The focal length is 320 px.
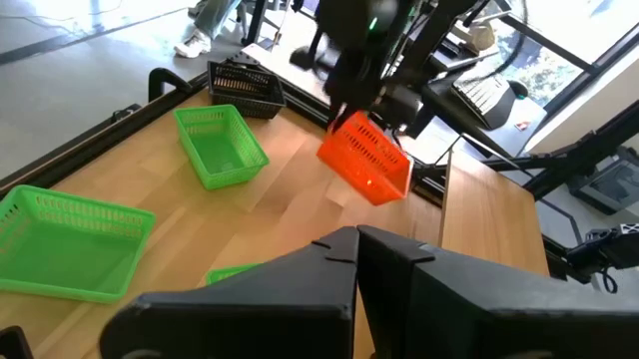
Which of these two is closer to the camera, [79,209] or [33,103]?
[79,209]

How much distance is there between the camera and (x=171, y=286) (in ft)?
1.40

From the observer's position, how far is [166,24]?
8.299 feet

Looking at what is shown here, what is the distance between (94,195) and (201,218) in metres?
0.15

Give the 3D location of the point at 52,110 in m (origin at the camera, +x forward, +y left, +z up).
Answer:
(1.652, 1.396, 0.377)

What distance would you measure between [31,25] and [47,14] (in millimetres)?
163

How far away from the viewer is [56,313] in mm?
361

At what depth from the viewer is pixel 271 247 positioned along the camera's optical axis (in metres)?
0.52

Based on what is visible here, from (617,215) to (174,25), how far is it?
4.24 metres

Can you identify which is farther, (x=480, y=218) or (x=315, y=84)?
(x=315, y=84)

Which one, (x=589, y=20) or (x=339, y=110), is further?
(x=589, y=20)

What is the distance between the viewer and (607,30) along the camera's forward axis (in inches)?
87.56

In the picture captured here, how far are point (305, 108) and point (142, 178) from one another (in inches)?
15.72

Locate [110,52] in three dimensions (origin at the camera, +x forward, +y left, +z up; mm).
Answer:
(2091, 1386, 856)

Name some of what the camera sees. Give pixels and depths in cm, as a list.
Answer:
- held basket (366, 163): 53.6 cm

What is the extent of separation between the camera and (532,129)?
103.7 centimetres

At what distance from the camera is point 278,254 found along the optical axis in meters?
0.52

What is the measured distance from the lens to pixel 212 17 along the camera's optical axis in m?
2.24
